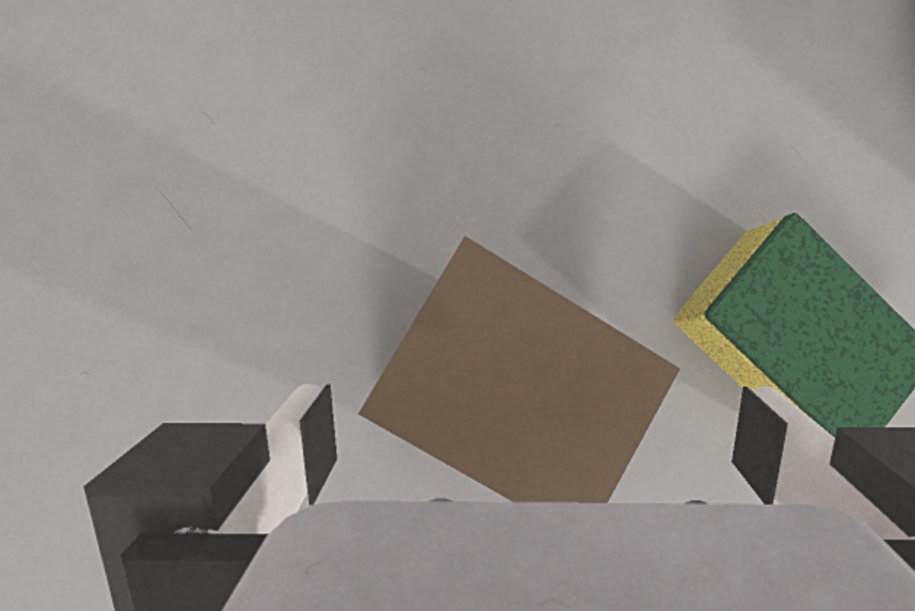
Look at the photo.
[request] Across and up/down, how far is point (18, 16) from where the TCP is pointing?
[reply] 20.4 cm to the left; 11.6 cm up
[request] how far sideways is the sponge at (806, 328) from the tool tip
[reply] 12.0 cm to the right
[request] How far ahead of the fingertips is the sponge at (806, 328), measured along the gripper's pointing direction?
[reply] 10.3 cm
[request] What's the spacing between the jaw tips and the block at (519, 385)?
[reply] 2.5 cm
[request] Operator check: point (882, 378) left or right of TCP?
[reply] right
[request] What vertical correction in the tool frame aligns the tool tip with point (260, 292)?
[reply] 0.8 cm up
